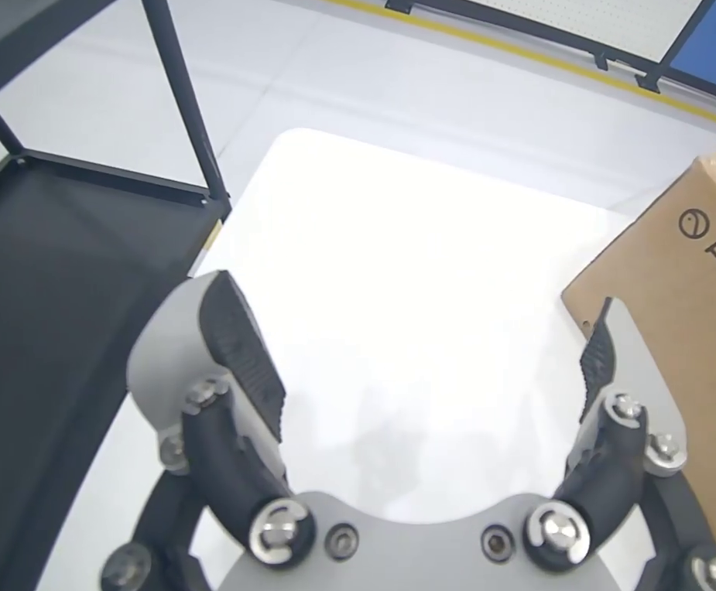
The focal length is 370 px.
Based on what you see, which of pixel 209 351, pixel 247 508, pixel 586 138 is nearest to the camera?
pixel 247 508

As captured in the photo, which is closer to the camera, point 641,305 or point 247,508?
point 247,508

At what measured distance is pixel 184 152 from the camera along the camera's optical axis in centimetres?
123.9

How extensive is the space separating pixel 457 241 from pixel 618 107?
2.023 meters

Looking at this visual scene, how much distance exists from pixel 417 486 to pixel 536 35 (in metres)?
2.415

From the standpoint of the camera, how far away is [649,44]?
165.0 centimetres

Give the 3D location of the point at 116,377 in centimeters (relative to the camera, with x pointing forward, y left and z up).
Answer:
(50.5, 29.9, -10.1)

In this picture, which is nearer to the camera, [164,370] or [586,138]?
[164,370]

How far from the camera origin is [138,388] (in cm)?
9.3

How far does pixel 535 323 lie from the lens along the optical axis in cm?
30.4

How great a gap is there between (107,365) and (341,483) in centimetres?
40.8

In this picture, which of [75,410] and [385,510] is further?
[75,410]

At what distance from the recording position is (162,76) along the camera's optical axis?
1415mm

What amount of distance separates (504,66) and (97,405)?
2070 millimetres

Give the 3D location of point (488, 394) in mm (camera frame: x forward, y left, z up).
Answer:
(274, -100, -77)

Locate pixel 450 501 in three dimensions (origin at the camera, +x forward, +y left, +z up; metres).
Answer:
(0.238, -0.060, -0.136)

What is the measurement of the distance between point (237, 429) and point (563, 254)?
35.2cm

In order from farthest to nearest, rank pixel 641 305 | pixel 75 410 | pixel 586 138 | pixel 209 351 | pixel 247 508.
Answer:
pixel 586 138
pixel 75 410
pixel 641 305
pixel 209 351
pixel 247 508

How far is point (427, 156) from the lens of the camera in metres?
1.342

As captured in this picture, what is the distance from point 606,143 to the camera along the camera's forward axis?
1.496 metres

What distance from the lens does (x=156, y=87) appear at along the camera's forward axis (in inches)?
54.28

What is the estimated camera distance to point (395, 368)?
28.1 cm

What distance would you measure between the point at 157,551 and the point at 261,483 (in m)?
0.025
